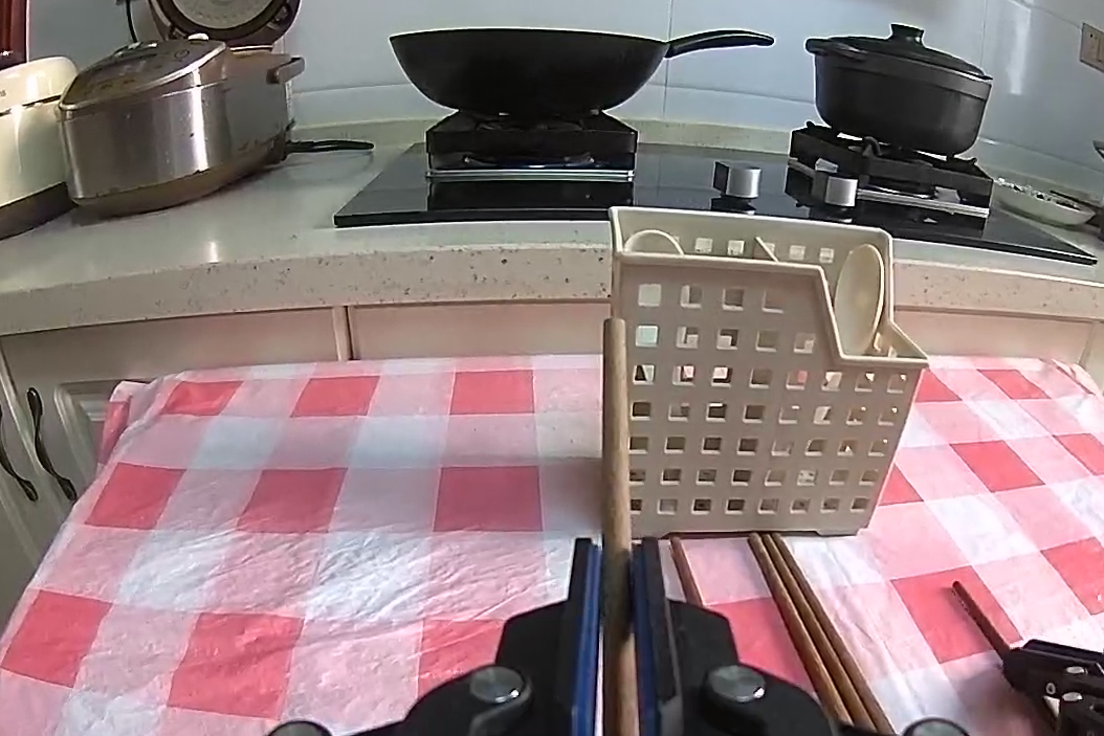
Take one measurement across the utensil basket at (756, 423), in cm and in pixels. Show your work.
True size ≈ 16.3 cm
Edges: (768, 217), (771, 530)
Apparent size = √((771 - 768)² + (530 - 217)²) = 313 px
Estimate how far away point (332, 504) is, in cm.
33.1
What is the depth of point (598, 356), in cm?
50.2
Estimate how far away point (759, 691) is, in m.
0.070
